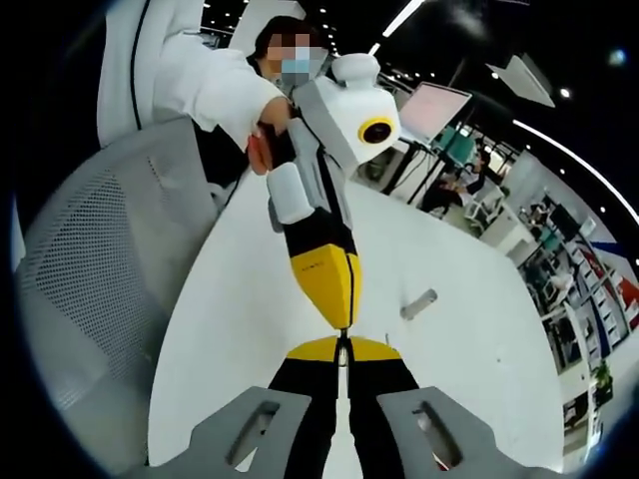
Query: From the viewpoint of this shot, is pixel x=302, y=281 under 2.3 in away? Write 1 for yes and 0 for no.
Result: 0
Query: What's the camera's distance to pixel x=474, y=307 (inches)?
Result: That's 15.6 in.
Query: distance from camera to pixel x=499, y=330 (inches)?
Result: 14.8 in or so.
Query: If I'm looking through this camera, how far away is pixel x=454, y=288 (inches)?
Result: Around 16.3 in.
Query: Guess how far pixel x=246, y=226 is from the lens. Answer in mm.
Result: Close to 313 mm.
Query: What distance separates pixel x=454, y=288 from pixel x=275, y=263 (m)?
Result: About 0.385 m apart.
